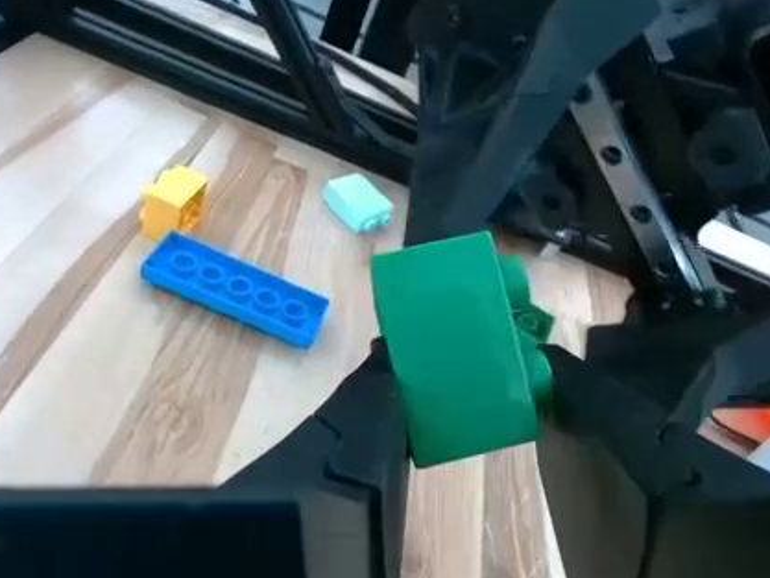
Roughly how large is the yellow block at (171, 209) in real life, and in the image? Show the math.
True span ≈ 3.9 cm
Opposite edges: (168, 233), (178, 166)
Apparent span = √((178 - 168)² + (233 - 166)²) = 68 px
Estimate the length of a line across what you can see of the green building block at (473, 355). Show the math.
True span ≈ 3.1 cm
Opposite edges: (445, 240), (497, 448)
Apparent span = √((497 - 445)² + (448 - 240)²) = 214 px
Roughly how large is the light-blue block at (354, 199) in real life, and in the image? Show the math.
True span ≈ 4.7 cm
Opposite edges: (334, 179), (381, 226)
Apparent span = √((381 - 334)² + (226 - 179)²) = 66 px
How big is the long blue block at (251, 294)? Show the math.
True span ≈ 9.7 cm
Opposite edges: (152, 252), (320, 324)
Apparent span = √((320 - 152)² + (324 - 252)²) = 183 px
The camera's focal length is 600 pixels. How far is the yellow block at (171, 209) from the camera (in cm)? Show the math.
Depth = focal length · true span / apparent span = 600 · 3.9 / 68 = 34.4 cm
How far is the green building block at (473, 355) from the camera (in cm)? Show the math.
Depth = focal length · true span / apparent span = 600 · 3.1 / 214 = 8.7 cm
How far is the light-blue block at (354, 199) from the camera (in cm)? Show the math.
Depth = focal length · true span / apparent span = 600 · 4.7 / 66 = 42.7 cm
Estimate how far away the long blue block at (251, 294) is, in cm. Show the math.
Depth = focal length · true span / apparent span = 600 · 9.7 / 183 = 31.8 cm
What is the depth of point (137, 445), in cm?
25.7
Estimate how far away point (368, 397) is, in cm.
8.1
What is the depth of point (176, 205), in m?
0.322
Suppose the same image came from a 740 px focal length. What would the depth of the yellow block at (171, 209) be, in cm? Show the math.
Depth = focal length · true span / apparent span = 740 · 3.9 / 68 = 42.4 cm
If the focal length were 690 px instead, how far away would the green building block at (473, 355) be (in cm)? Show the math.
Depth = focal length · true span / apparent span = 690 · 3.1 / 214 = 10.0 cm
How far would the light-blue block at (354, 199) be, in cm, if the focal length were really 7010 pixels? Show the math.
Depth = focal length · true span / apparent span = 7010 · 4.7 / 66 = 499.2 cm
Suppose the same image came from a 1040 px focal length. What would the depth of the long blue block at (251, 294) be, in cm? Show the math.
Depth = focal length · true span / apparent span = 1040 · 9.7 / 183 = 55.1 cm
